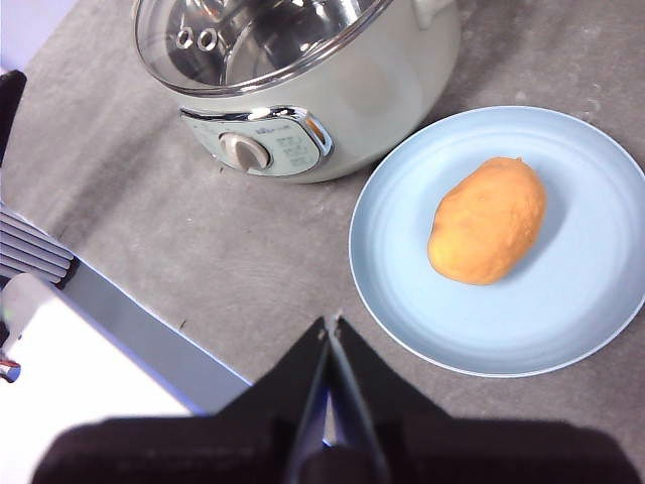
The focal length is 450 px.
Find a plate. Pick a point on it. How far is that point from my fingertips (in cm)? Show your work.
Where the fingertips would meet: at (330, 328), depth ≈ 13.4 cm
Plate: at (595, 303), depth ≈ 28.8 cm
Forward = object depth - fingertip depth = 28.8 - 13.4 = 15.4 cm
Right of the fingertips ≈ 16.7 cm
Down from the fingertips ≈ 1.3 cm
Total distance = sqrt(forward^2 + right^2 + down^2) = sqrt(15.4^2 + 16.7^2 + 1.3^2) = 22.8 cm
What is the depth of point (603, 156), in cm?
31.3
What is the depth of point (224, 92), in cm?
30.2
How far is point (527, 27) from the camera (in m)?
0.40
